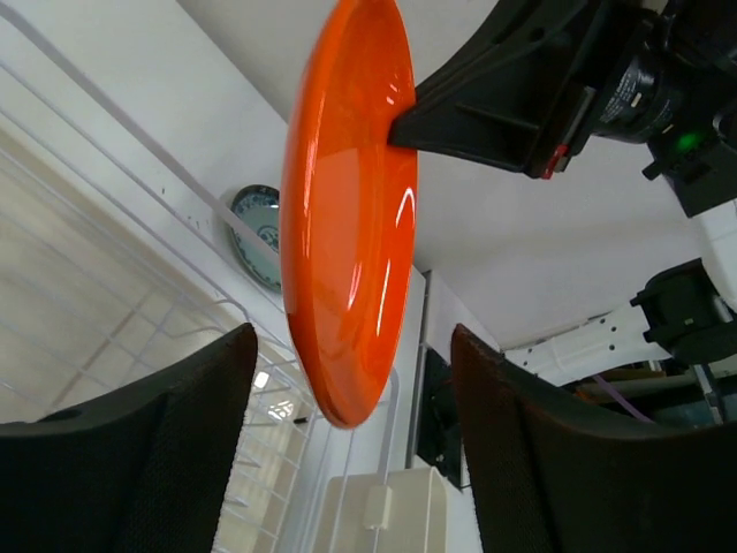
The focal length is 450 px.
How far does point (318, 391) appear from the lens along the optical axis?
13.1cm

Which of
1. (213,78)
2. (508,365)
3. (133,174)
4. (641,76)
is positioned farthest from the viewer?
(213,78)

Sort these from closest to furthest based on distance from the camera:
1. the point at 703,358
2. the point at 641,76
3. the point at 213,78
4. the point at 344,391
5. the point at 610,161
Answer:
the point at 344,391, the point at 641,76, the point at 703,358, the point at 213,78, the point at 610,161

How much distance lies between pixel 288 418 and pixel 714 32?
16.95 inches

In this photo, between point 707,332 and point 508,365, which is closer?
point 508,365

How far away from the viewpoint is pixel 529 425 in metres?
0.074

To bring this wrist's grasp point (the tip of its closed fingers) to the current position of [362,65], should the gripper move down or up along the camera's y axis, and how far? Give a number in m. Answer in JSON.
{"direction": "up", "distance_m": 0.096}

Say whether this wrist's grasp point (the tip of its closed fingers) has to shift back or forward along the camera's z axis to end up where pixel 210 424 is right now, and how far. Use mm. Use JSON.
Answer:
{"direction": "back", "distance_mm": 44}

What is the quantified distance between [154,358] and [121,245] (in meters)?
0.101

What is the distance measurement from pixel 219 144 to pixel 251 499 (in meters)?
0.411

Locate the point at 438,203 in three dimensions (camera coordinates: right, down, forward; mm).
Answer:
(123, -136, 798)

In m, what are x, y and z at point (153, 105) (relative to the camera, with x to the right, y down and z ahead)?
(-0.243, -0.198, 0.507)

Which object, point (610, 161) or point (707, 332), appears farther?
point (610, 161)

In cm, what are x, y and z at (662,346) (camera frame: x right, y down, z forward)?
(31.5, 7.0, 47.9)

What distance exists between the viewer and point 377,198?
0.216 m

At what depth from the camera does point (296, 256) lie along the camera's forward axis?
0.365ft

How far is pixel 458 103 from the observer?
20.9 cm

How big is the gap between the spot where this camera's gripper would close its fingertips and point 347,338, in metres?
0.026

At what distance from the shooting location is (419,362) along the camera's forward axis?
2.419 ft

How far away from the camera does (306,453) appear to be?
48.3cm

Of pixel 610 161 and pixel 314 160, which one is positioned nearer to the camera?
pixel 314 160

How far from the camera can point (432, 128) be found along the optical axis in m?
0.212

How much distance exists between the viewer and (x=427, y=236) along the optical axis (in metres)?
0.853

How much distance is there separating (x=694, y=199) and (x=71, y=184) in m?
0.494

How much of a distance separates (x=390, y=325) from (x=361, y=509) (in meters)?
0.203

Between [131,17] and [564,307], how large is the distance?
87.2 cm

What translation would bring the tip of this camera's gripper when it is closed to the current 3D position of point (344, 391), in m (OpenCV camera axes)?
(-0.002, 0.021, 0.005)
